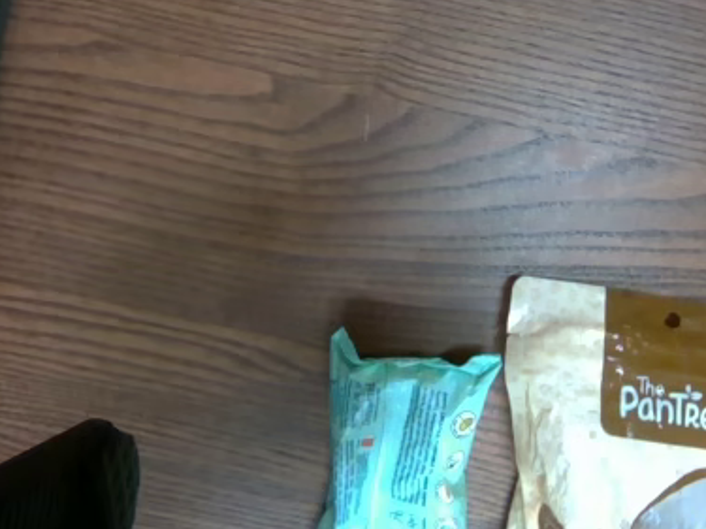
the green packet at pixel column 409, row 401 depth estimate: 0.268 m
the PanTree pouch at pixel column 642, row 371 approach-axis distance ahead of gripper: 0.151 m
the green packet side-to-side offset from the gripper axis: 0.005 m to the left
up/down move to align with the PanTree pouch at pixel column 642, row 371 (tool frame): 0.102 m down
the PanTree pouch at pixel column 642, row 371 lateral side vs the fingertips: right
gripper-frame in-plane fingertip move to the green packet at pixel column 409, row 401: 0.005 m to the left / 0.109 m down
